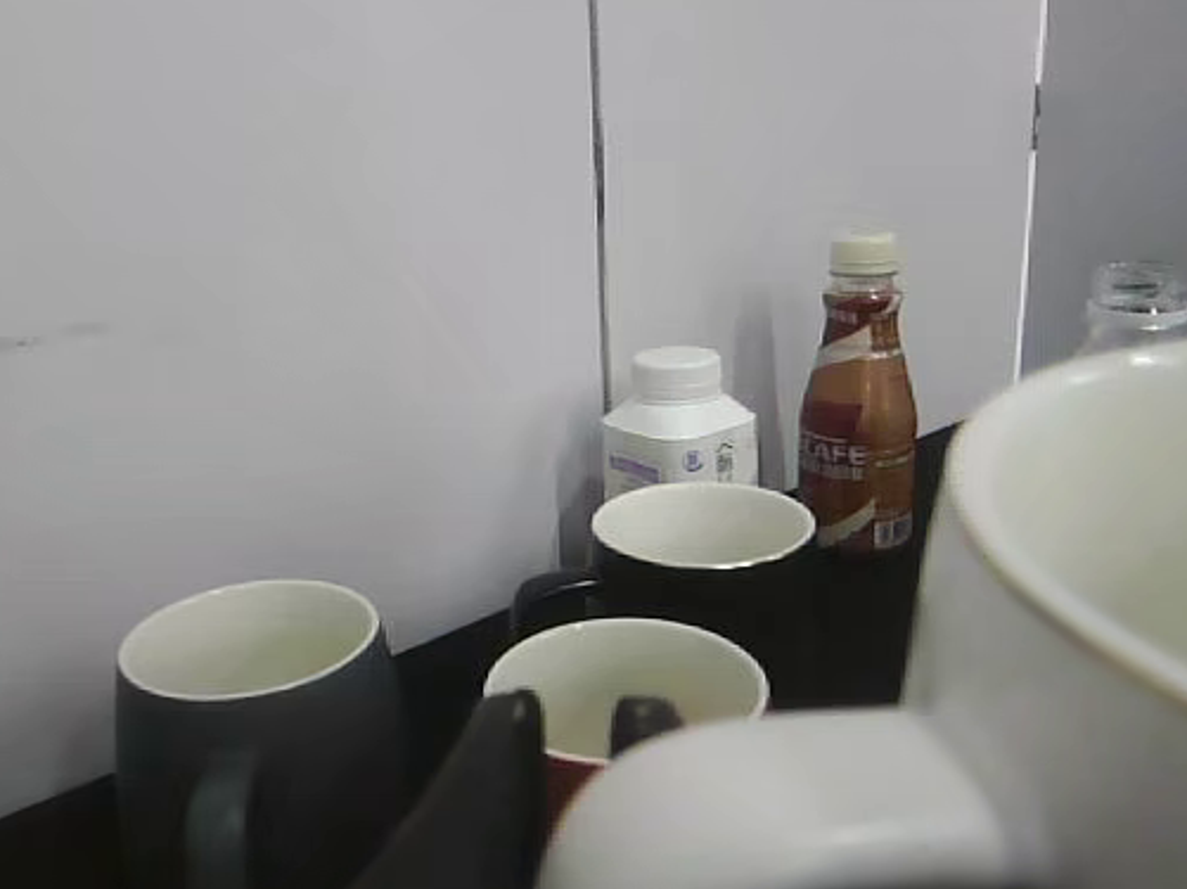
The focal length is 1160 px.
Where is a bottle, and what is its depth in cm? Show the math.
Location: (861, 406)
Opposite edges: (858, 233), (858, 553)
Span in pixels = 553 − 233 = 320 px
True span ≈ 15.6 cm
Distance from the camera = focal length × true span ÷ span in pixels = 1160 × 15.6 ÷ 320 = 56.5 cm
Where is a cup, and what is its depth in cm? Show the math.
Location: (259, 743)
Opposite edges: (120, 797), (403, 775)
Span in pixels = √((403 − 120)² + (797 − 775)²) = 284 px
True span ≈ 8.1 cm
Distance from the camera = focal length × true span ÷ span in pixels = 1160 × 8.1 ÷ 284 = 33.1 cm
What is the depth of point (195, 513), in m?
0.440
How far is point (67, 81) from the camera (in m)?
0.380
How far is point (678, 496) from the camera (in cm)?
44.9
